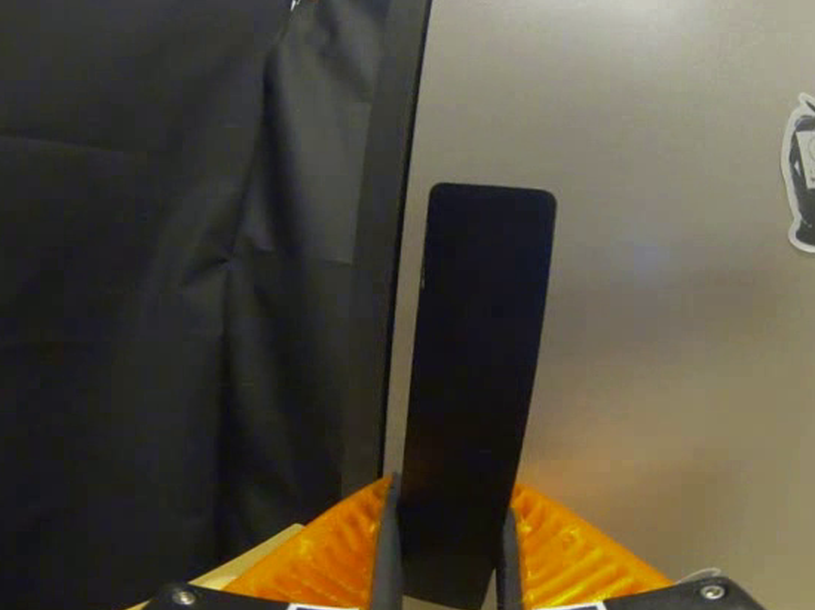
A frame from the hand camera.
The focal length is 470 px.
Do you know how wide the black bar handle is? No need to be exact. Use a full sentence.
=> The physical width of the black bar handle comes out to 32 mm.
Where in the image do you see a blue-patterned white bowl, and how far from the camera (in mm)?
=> I can't tell, because I don't see any blue-patterned white bowl.
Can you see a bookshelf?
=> no
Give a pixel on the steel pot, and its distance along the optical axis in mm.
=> I can't find the steel pot in this picture.
